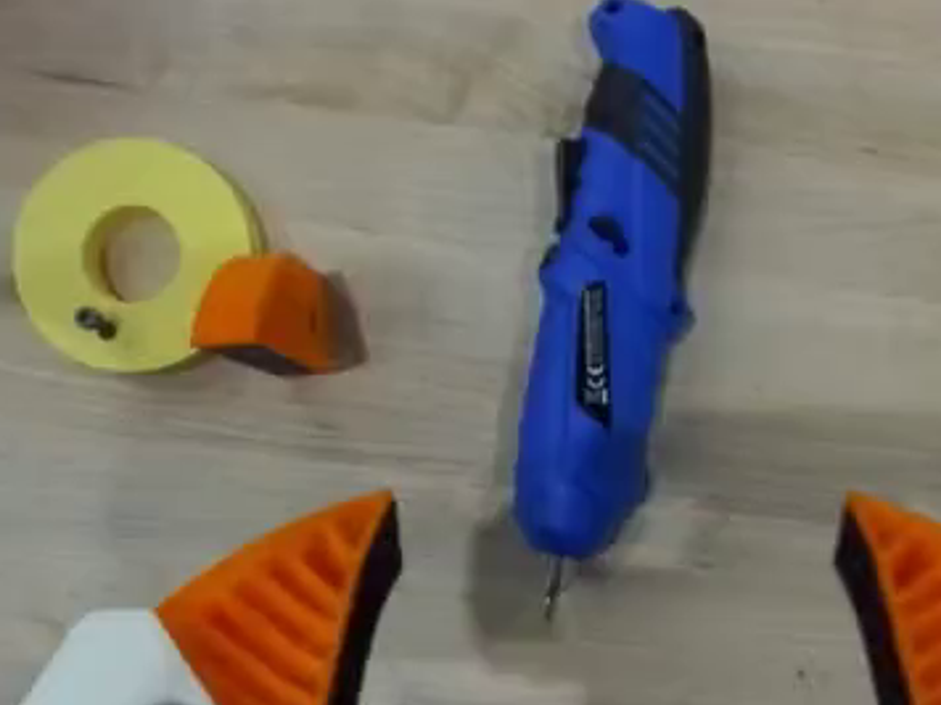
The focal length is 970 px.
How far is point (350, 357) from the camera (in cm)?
37.7
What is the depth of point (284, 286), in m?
0.322
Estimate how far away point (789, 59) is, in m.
0.382
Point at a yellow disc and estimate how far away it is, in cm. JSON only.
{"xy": [133, 252], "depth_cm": 37.3}
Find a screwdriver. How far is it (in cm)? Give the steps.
Location: (609, 286)
Edges: (540, 299), (684, 320)
Size in the image = √((684 - 540)² + (320 - 299)²) = 146 px
True size ≈ 5.2 cm
Distance = focal length × true size / size in the image = 970 × 5.2 / 146 = 34.5 cm
